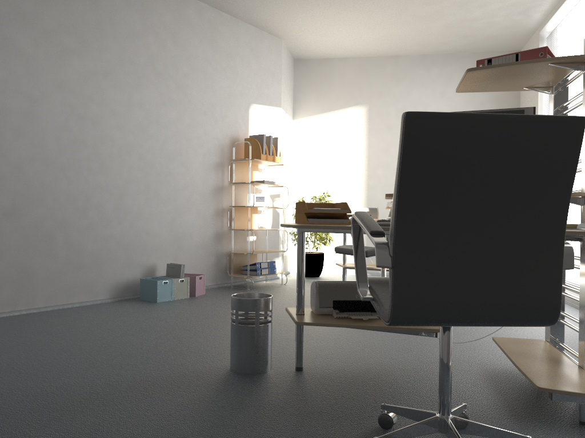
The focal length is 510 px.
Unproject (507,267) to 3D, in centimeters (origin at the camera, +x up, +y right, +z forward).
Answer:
(-14, 60, 142)

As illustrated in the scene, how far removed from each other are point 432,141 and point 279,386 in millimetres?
1413

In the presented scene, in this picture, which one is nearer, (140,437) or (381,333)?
(140,437)

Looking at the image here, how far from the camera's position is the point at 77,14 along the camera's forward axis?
418 cm

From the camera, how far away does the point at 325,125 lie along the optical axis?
7.04 metres

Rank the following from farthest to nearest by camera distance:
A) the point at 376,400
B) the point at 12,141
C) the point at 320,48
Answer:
the point at 320,48 > the point at 12,141 > the point at 376,400

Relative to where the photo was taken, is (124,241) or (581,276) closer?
(581,276)

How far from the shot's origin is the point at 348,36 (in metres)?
6.17

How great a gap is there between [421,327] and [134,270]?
3137 millimetres

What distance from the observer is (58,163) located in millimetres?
4069

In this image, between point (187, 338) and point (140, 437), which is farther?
point (187, 338)

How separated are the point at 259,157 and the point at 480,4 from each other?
109 inches

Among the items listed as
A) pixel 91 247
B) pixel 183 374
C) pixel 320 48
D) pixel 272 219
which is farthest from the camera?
pixel 320 48

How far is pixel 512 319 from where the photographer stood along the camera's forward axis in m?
1.44

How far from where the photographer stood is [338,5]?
5.30 m

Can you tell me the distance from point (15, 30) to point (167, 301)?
96.9 inches

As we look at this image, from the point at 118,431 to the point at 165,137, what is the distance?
3.54 metres

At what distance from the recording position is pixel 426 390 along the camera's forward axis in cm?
225

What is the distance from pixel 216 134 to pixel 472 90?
10.8 ft

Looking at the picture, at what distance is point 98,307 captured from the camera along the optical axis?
164 inches

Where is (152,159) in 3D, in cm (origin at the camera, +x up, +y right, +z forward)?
(56, -133, 479)

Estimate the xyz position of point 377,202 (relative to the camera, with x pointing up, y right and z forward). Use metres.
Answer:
(0.23, 1.16, 6.91)

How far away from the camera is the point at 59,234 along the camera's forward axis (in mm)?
4082
